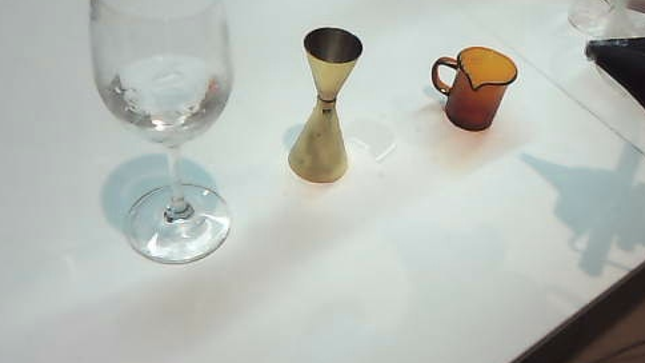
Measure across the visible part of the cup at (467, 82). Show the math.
Actual size ≈ 7.8 cm
Edges: (448, 117), (487, 48)
Apparent size = √((487 - 448)² + (117 - 48)²) = 79 px
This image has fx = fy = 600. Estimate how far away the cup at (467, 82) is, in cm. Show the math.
Distance = focal length × actual size / apparent size = 600 × 7.8 / 79 = 59.2 cm
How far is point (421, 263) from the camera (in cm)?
47.6
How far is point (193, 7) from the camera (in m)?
0.344
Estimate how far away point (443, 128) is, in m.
0.591
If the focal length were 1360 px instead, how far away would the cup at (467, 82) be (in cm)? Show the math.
Distance = focal length × actual size / apparent size = 1360 × 7.8 / 79 = 134.3 cm
